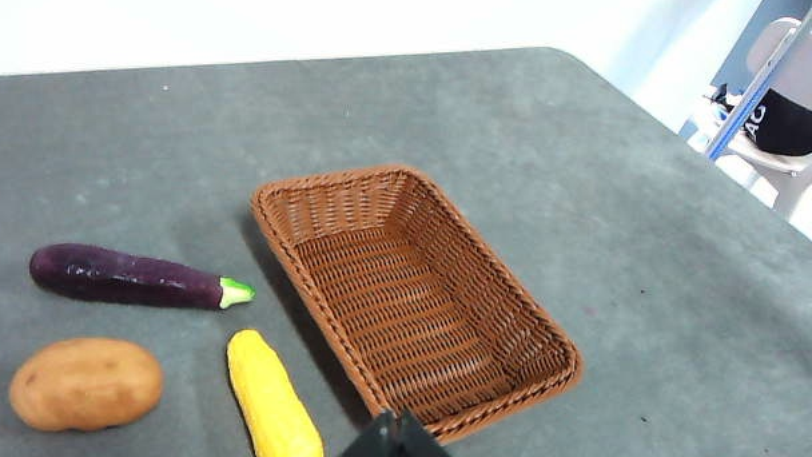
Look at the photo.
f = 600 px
Q: lateral offset of the potato at x=80, y=384 from the end effector's fingertips. (in cm) Roughly is fine. Digits only. Use signs: + is right. -> -20
how much do we shift the wrist sideways to center the fingers on the purple eggplant at x=88, y=273
(in cm) Roughly is fine. Digits only. Positive means right. -> -24
Depth reading at the potato at x=80, y=384 in cm? Roughly is fine. Digits only. -> 39
Along the direction of approach, how far does the wicker basket at x=440, y=337 lie ahead of the tips in cm? Roughly is fine. Digits only. -> 39
How would you describe where the bumpy yellow squash at x=285, y=437 is, relative to the fingers, on all three gripper axes in cm? Roughly is fine. Digits only. Count right and down and forward as positive. -> (-7, 16, 24)
